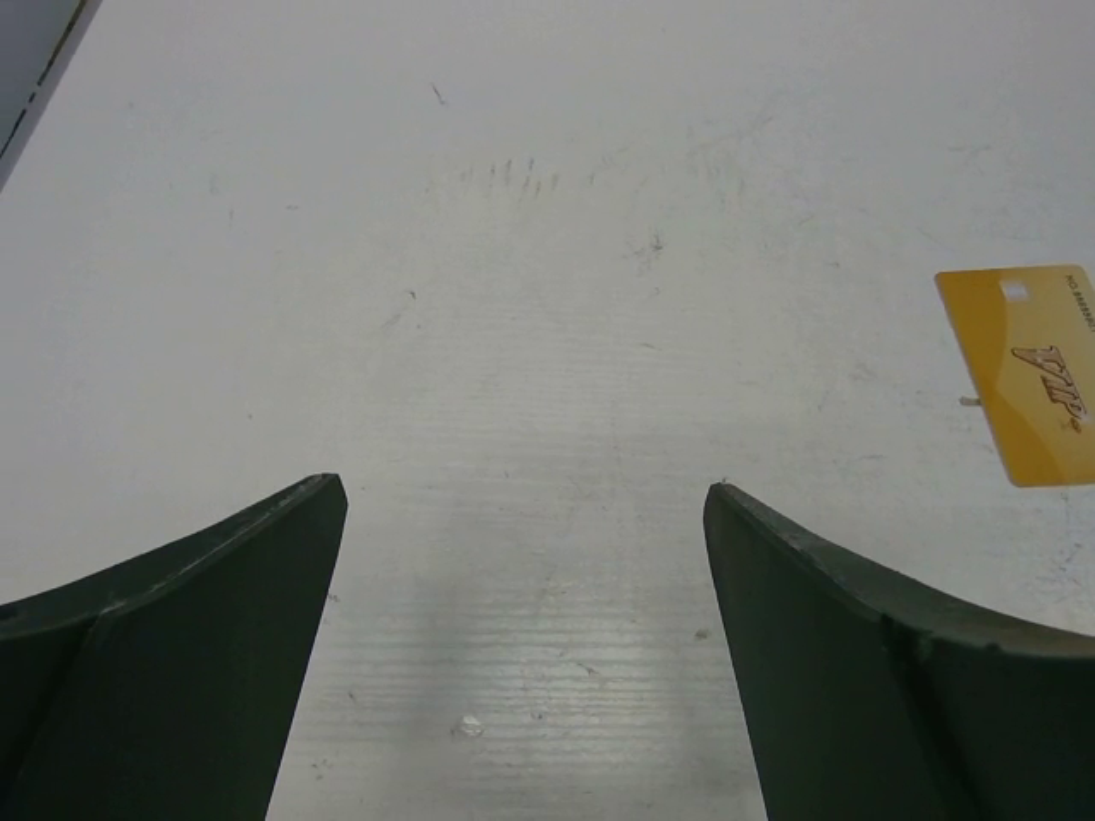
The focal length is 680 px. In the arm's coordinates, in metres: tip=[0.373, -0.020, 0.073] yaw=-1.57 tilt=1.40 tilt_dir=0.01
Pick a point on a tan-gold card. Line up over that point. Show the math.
Tan-gold card: at (1023, 320)
Going straight down, the gripper lands at: (539, 576)
Offset right in the image ≈ 0.170 m
Offset up in the image ≈ 0.090 m
Image right, in the arm's axes = (cos(yaw), sin(yaw)) = (cos(-1.57), sin(-1.57)) = (0.001, -1.000)
Image up, in the arm's axes = (-sin(yaw), cos(yaw)) = (1.000, 0.001)
Move = offset right * image right + offset up * image up = 0.170 * (0.001, -1.000) + 0.090 * (1.000, 0.001) = (0.090, -0.170) m
Goal = tip + move = (0.373, -0.020) + (0.090, -0.170) = (0.463, -0.190) m
Length of the move = sqrt(0.090^2 + (-0.170)^2) = 0.192 m
Already lined up (within 0.02 m)? 0.192 >= 0.02, so no
